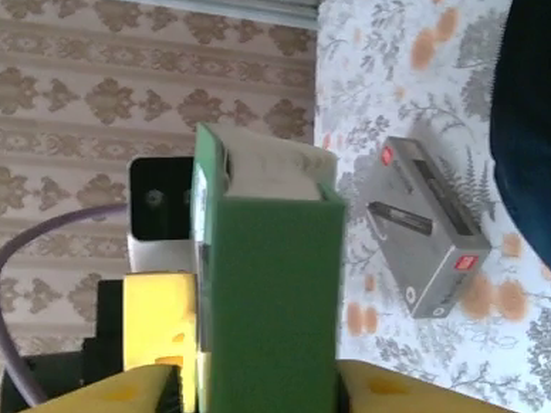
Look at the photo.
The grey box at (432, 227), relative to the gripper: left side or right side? Right!
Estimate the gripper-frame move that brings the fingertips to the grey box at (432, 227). 0.152 meters to the right, 0.152 meters down and 0.313 meters forward
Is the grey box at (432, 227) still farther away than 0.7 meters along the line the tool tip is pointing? No
